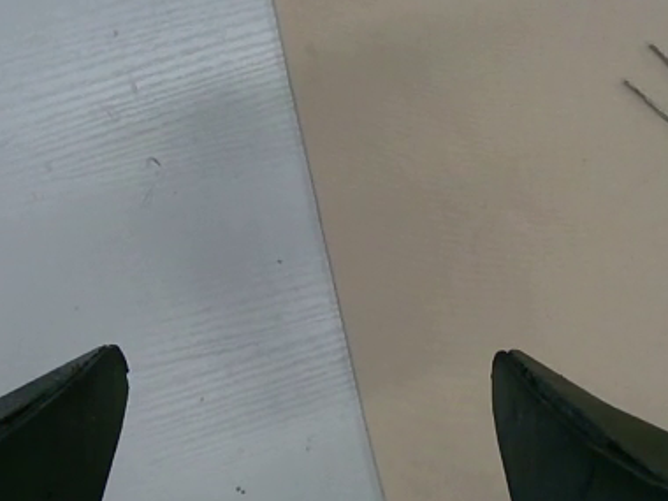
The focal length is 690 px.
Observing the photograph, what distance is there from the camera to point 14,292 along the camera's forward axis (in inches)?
11.74

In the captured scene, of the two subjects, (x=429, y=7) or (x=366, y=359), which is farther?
(x=366, y=359)

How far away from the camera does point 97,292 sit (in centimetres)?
30.4

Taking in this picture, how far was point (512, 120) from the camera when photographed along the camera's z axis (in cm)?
31.9

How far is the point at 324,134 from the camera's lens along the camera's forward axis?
30.7cm

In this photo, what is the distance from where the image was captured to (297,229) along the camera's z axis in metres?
0.313

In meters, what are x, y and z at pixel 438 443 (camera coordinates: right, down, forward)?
(0.053, 0.097, 0.344)

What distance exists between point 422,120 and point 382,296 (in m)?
0.082

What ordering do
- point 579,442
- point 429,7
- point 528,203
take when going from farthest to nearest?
1. point 528,203
2. point 429,7
3. point 579,442

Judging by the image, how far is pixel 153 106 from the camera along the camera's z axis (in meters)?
0.294

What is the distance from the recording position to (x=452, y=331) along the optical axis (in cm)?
33.4

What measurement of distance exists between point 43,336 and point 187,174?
0.096 m

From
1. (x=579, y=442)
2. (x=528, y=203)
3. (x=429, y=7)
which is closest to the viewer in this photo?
(x=579, y=442)

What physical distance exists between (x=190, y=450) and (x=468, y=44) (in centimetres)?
22.6

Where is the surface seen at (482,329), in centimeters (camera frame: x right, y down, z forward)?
(7.2, 3.9, 33.6)

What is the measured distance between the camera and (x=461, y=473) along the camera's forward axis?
349 mm

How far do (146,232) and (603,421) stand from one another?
0.239 m

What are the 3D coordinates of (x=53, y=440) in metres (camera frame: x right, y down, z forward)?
(-0.045, 0.031, 0.110)

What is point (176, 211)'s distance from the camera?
11.93 inches

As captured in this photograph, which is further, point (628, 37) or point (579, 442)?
point (628, 37)

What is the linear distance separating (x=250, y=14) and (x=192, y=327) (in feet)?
0.454

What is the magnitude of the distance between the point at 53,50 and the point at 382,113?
0.457ft

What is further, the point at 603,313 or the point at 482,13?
the point at 603,313
